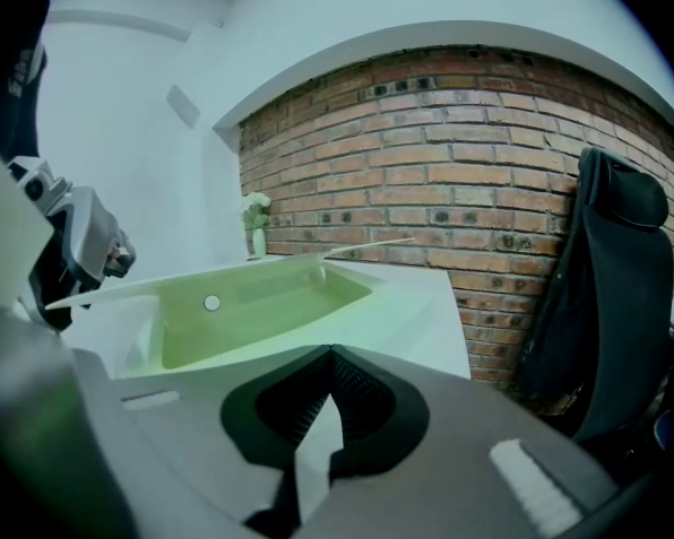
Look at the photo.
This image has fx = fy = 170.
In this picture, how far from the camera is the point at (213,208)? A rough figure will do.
0.67 metres.
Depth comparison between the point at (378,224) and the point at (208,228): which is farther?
The point at (208,228).
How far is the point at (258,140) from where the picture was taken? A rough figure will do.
0.62 metres.
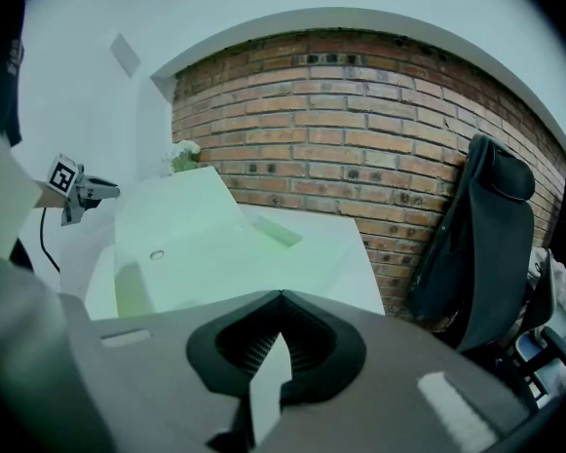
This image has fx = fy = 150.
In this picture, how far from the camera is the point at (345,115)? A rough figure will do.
0.38 metres.
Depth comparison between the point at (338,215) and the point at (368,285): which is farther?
The point at (338,215).
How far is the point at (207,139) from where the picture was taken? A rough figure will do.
0.55 metres.
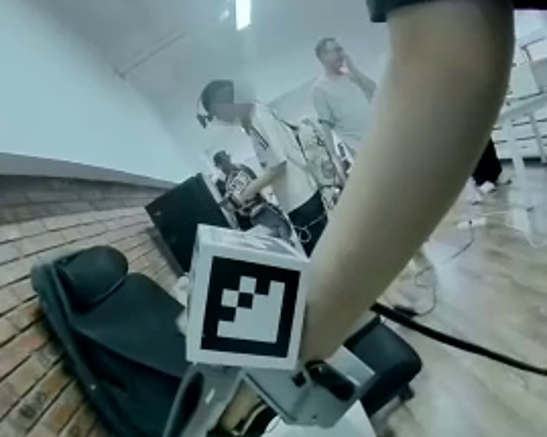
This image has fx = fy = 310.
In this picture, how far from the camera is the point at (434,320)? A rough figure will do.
1.52 metres.
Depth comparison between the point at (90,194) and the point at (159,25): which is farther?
The point at (159,25).
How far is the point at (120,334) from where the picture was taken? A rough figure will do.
0.61 metres.
